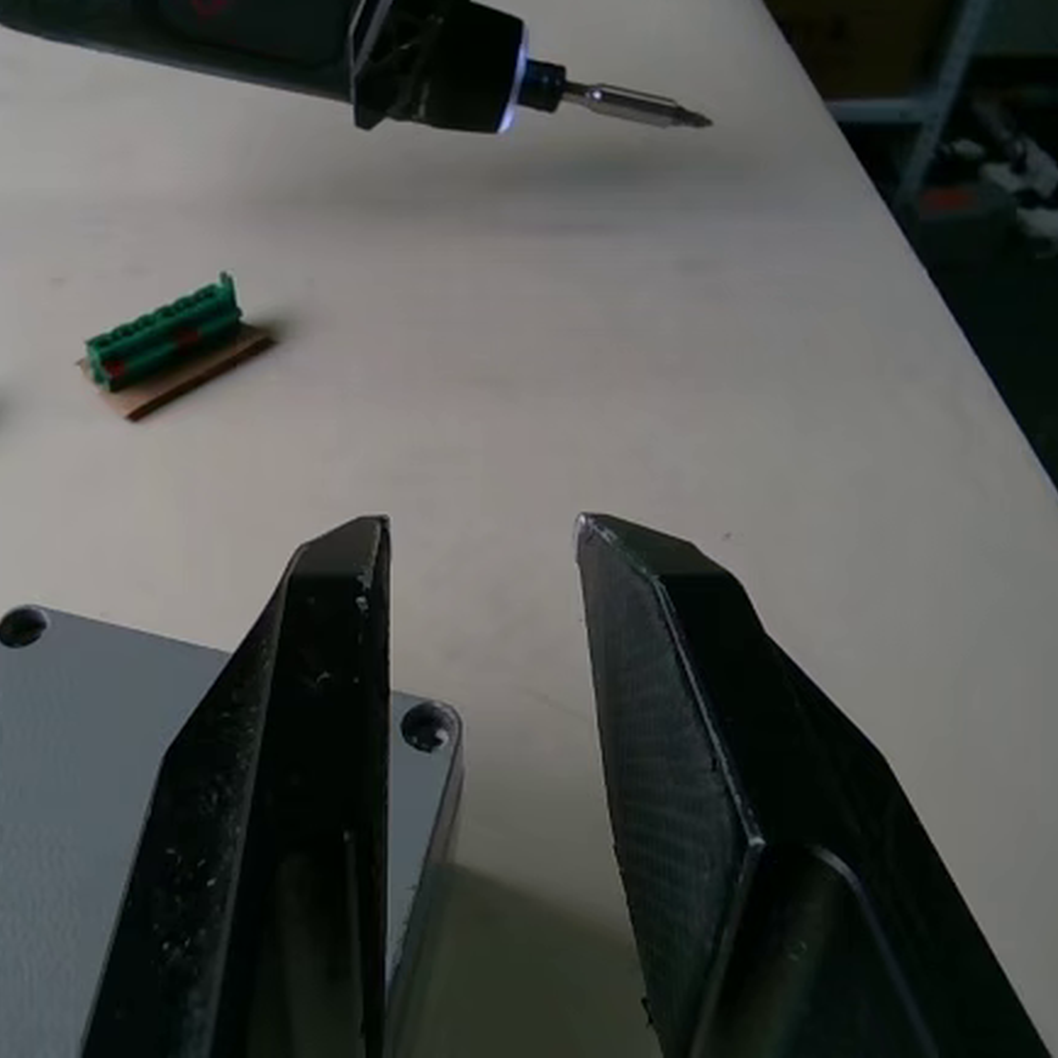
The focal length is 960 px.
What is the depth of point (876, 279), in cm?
30.9
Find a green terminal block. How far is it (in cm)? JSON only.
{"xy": [201, 320], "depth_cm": 28.0}
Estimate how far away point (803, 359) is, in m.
0.283
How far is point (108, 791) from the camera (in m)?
0.136
